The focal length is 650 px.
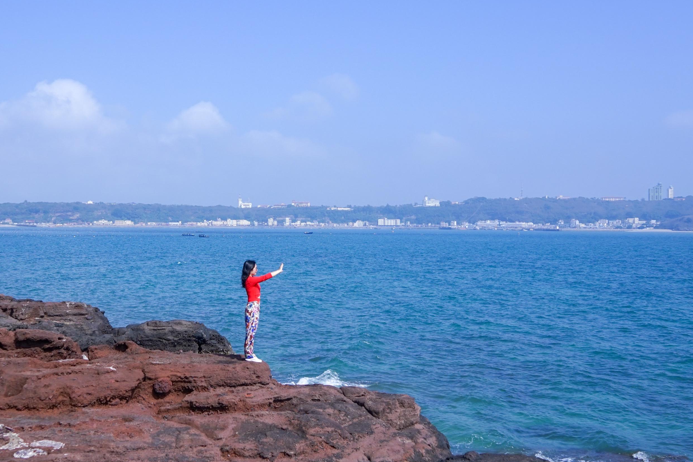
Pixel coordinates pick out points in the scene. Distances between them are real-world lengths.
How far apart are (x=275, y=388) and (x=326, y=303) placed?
24.5 meters

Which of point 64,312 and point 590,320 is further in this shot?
point 590,320

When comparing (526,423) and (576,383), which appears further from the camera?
(576,383)

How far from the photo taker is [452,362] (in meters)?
20.6

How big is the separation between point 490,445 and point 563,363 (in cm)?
896

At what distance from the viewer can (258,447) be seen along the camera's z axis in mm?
7364

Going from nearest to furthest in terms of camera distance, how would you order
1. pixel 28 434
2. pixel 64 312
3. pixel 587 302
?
pixel 28 434 < pixel 64 312 < pixel 587 302

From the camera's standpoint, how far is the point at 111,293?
35.8 m

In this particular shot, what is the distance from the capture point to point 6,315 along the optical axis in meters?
15.3

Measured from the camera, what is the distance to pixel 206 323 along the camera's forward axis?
25656 mm

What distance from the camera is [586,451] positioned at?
13.5 metres

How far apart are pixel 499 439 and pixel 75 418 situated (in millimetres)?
9058

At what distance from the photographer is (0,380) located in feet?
25.9

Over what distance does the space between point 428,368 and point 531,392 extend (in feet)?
10.5

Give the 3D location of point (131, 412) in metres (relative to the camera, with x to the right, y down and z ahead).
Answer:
(-2.69, 2.28, 7.97)

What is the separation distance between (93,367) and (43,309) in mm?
9195

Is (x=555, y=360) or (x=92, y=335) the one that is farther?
(x=555, y=360)

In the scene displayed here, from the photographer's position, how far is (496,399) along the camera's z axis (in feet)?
54.5

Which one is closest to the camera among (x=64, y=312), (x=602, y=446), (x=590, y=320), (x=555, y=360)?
(x=602, y=446)

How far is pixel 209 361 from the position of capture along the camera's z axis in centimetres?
975

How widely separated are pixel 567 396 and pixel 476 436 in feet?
15.2

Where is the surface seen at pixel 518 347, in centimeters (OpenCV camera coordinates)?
(597, 411, 2370)

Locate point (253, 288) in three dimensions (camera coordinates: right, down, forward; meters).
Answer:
(-1.65, 1.03, 11.47)
